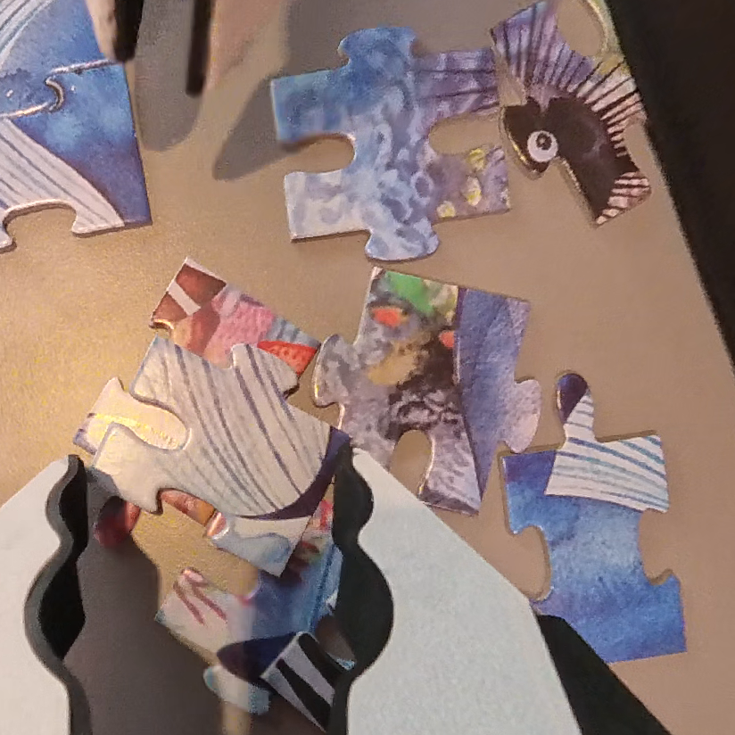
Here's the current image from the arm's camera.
Quick one: depth of point x=364, y=443? No need to be exact.
Answer: 16 centimeters.
Estimate the real-world distance between point x=181, y=637 and point x=222, y=151. No need to be exact.
Answer: 11 centimeters.
How distant is point x=78, y=78 from point x=33, y=560? No need to be exact.
Answer: 11 centimeters.
